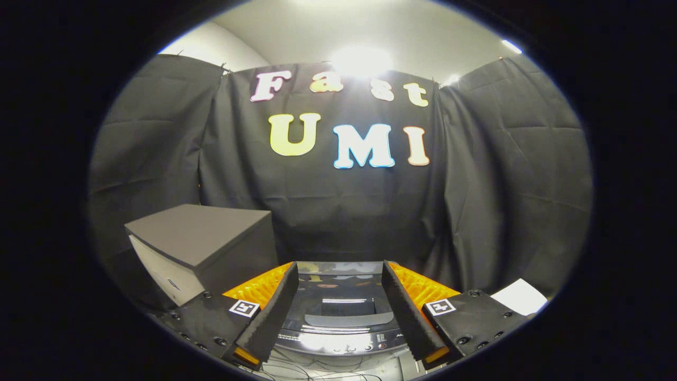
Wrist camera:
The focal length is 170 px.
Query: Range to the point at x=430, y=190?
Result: 41.0 in
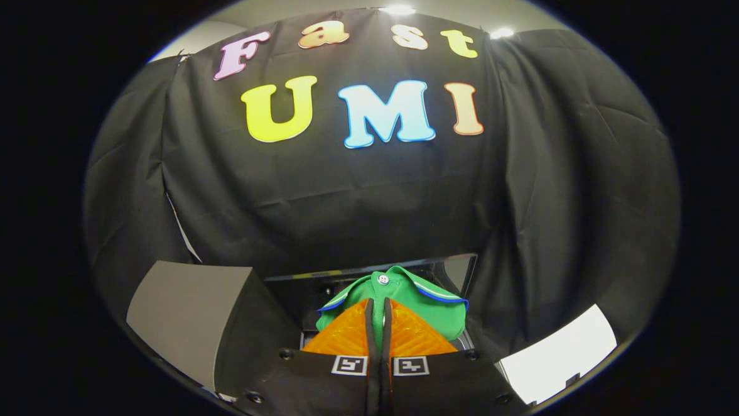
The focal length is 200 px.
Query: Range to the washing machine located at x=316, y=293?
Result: 12.0 in
